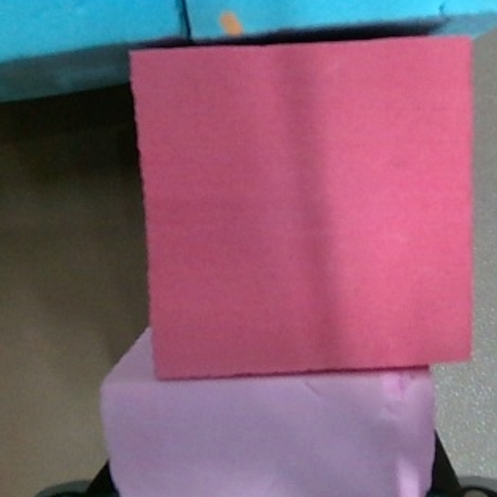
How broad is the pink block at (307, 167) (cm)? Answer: That'd be about 5.8 cm.
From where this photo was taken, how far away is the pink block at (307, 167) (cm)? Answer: Maybe 10.9 cm.
